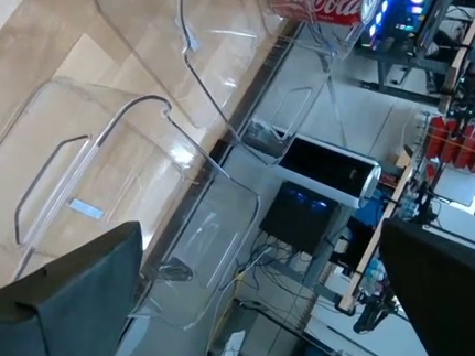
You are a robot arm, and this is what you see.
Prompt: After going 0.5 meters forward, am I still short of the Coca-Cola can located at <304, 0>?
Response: nope

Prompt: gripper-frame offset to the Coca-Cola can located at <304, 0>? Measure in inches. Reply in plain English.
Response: The hand-frame displacement from the fingertips to the Coca-Cola can located at <304, 0> is 3.4 inches right, 4.1 inches up and 14.6 inches forward.

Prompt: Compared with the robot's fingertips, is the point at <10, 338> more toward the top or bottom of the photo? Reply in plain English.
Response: The point at <10, 338> is closer to the bottom edge than the robot's fingertips.

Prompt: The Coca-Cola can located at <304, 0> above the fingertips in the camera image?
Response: Yep.

